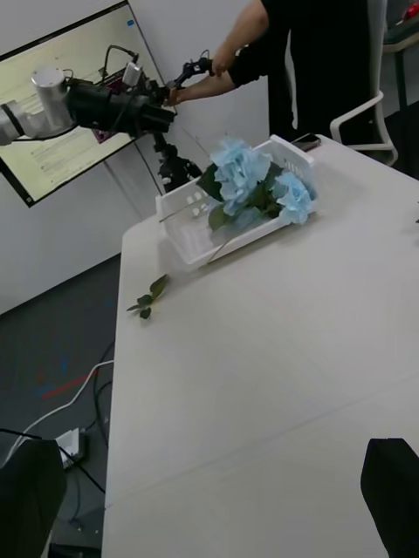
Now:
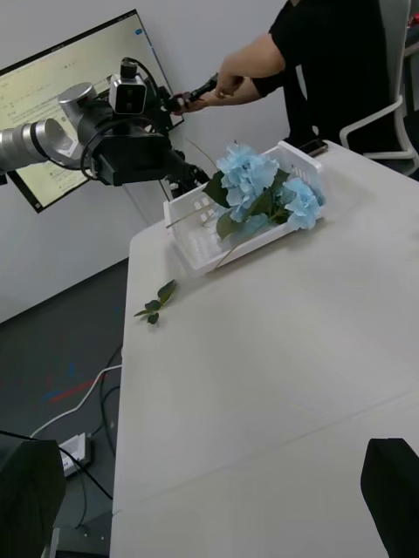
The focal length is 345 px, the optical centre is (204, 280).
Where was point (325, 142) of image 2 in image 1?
[317, 136]
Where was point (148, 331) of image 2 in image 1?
[141, 326]
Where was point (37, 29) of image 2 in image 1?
[27, 18]
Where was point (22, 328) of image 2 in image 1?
[14, 323]
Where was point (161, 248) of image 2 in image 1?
[154, 242]
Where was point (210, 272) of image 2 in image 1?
[203, 266]
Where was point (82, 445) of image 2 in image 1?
[76, 440]
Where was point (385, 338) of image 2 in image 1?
[375, 331]
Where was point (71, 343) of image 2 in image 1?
[64, 339]
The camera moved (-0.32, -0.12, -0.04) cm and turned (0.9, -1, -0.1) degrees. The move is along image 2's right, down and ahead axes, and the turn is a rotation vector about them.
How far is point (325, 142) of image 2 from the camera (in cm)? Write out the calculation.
Same point in image 1: (317, 136)
Lens distortion: small
With the camera's turn undone = (317, 136) rotated by (-0.9, 1, 0.1) degrees = (323, 142)
Shift in x = 323 − 325 = -2 px, too small to triangulate
Depth by eye ≈ 105.4 cm
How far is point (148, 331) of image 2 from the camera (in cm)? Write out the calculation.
Same point in image 1: (141, 326)
Lens distortion: small
With the camera's turn undone = (141, 326) rotated by (-0.9, 1, 0.1) degrees = (147, 331)
Shift in x = 147 − 148 = -1 px, too small to triangulate
Depth by eye ≈ 75.6 cm
